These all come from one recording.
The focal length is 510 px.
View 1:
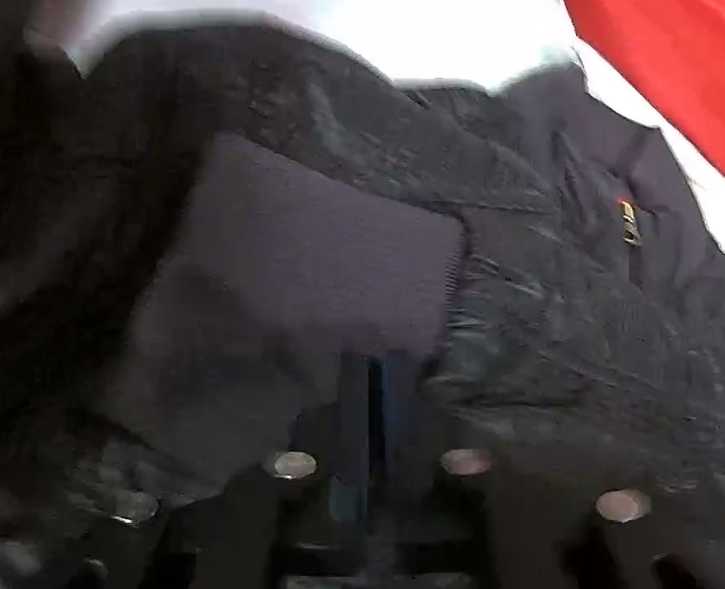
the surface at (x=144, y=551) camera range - 6.7 centimetres
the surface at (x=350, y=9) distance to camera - 19.3 centimetres
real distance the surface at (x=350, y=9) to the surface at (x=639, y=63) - 32.1 centimetres
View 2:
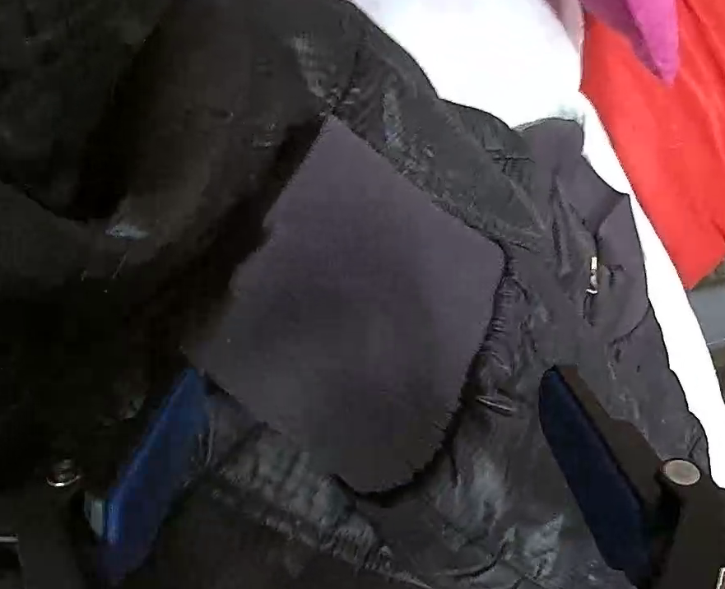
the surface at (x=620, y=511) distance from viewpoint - 7.2 centimetres
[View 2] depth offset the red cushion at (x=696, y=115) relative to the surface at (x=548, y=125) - 20.6 centimetres
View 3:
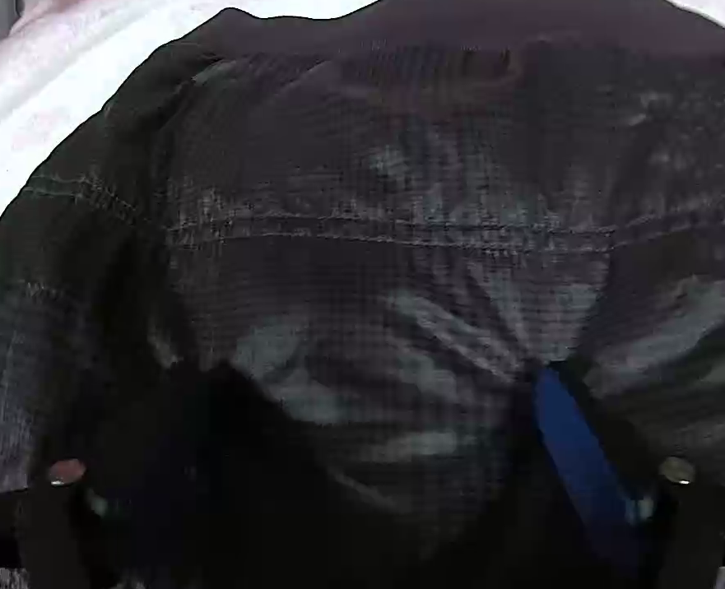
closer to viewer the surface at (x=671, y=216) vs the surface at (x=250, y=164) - The surface at (x=671, y=216)
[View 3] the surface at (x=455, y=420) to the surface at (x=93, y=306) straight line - 10.1 centimetres
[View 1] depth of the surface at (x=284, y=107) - 16.2 centimetres
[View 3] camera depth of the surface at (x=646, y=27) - 20.7 centimetres
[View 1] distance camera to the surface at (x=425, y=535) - 7.6 centimetres
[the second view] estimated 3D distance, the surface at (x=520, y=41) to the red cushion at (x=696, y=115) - 36.2 centimetres
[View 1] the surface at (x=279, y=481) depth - 8.5 centimetres
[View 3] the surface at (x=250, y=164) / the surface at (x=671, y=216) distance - 12.8 centimetres
